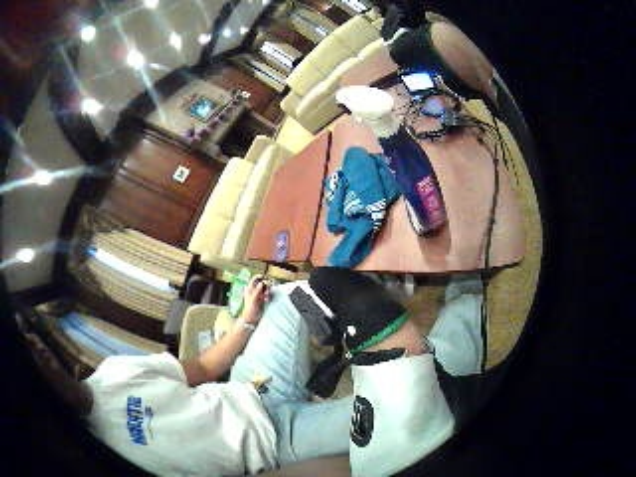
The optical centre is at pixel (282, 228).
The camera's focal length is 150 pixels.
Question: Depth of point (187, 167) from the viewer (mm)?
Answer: The depth is 2853 mm.

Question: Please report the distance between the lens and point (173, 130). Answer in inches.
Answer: Estimated at 100.6 in.

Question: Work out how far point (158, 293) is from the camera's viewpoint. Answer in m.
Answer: About 2.221 m.

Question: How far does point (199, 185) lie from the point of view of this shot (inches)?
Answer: It's roughly 116.2 in from the lens.

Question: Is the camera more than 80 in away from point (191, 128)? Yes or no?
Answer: yes

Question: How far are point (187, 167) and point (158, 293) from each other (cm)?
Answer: Around 260.9 cm.

